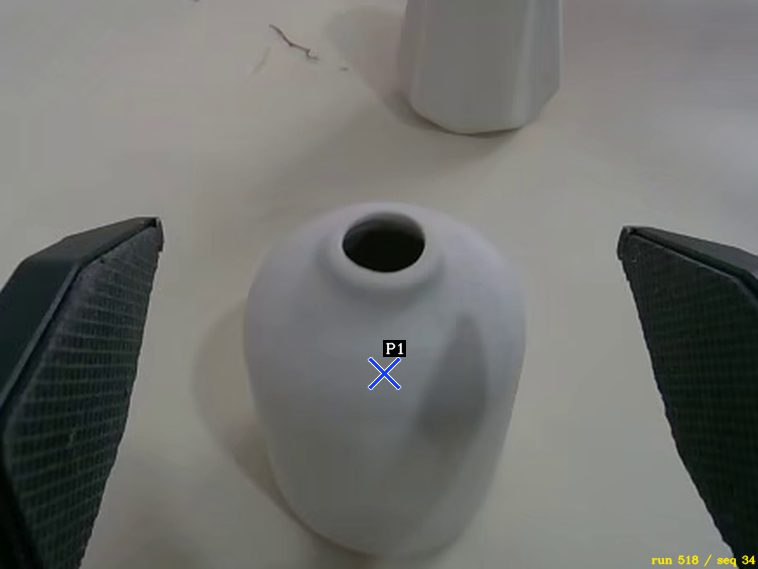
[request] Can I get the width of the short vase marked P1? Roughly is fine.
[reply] 6 centimeters
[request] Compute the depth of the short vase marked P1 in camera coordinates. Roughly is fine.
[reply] 13 centimeters
